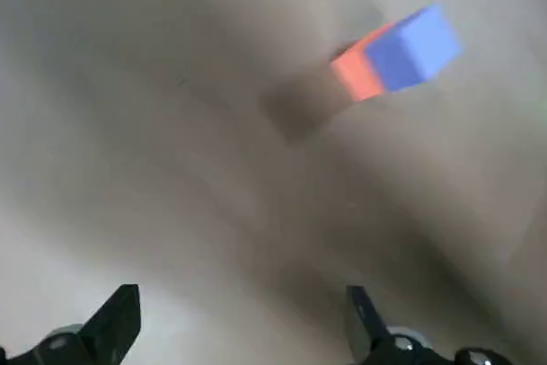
Operator: I'm aiming for the orange foam block at pixel (353,68): left or right from here?
Robot: Right.
Operator: I'm aiming for the purple block at pixel (412,51): left or right from here?
Robot: Right.
Operator: What is the remaining forward travel for the fingers to reach the purple block at pixel (412,51)? Roughly is fine. Write numbers in words.
Robot: Twenty-two centimetres.
Operator: Up-down offset from the TCP line to the orange foam block at pixel (353,68), per the wrist camera? Roughly is fine. Write numbers in words.
Robot: Up by fifteen centimetres.
Operator: What distance along the pointing axis separates the jaws from the orange foam block at pixel (353,68)? Roughly is fine. Write numbers in words.
Robot: Thirty centimetres.
